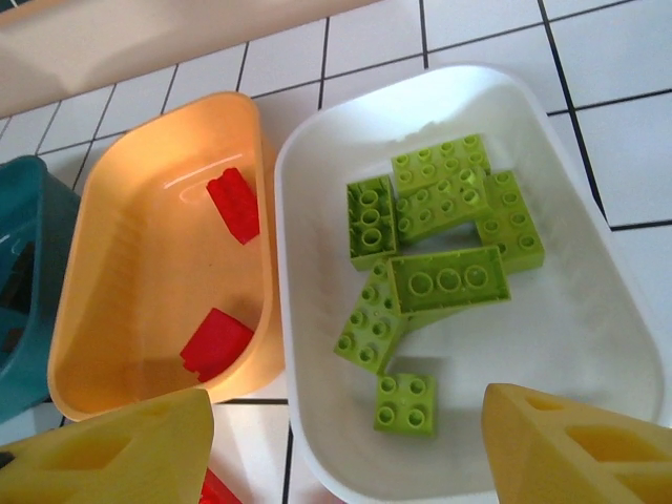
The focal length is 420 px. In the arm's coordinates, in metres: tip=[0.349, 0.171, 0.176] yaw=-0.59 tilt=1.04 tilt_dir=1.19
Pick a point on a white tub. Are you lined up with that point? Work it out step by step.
White tub: at (588, 348)
Spot straight below the gripper: (443, 464)
Error right in the image ≈ 0.084 m
Error up in the image ≈ 0.052 m
Image right, in the arm's axes = (cos(yaw), sin(yaw)) = (cos(-0.59), sin(-0.59)) = (0.831, -0.556)
Image up, in the arm's axes = (-sin(yaw), cos(yaw)) = (0.556, 0.831)
Move = error right × image right + error up × image up = 0.084 × (0.831, -0.556) + 0.052 × (0.556, 0.831) = (0.099, -0.003) m
Target = tip + move = (0.349, 0.171) + (0.099, -0.003) = (0.448, 0.168) m
Distance to move = √(0.099² + (-0.003)²) = 0.099 m
Lined up (within 0.02 m)? 0.099 ≥ 0.02, so no
